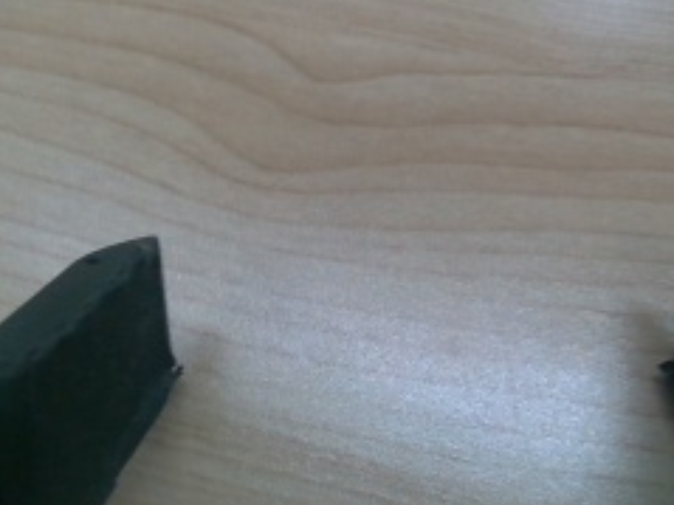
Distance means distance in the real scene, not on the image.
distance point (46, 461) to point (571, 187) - 9.8 centimeters
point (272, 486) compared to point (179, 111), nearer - point (272, 486)
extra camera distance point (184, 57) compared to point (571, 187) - 2.3 centimeters
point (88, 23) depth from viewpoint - 14.8 centimeters
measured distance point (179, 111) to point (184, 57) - 1.6 centimeters
